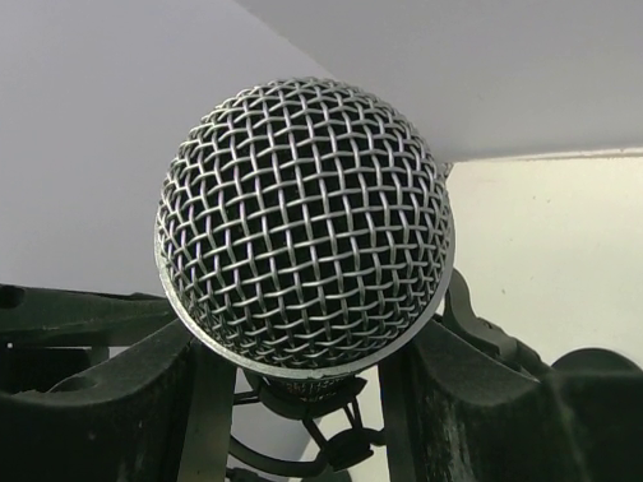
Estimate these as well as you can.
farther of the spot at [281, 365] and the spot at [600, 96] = spot at [600, 96]
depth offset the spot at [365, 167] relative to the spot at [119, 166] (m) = -0.603
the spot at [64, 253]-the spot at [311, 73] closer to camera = spot at [64, 253]
